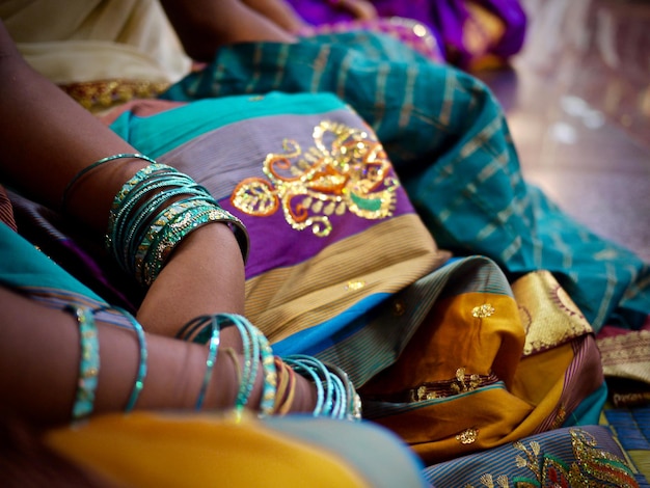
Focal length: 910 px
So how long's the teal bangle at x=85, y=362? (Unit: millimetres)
62
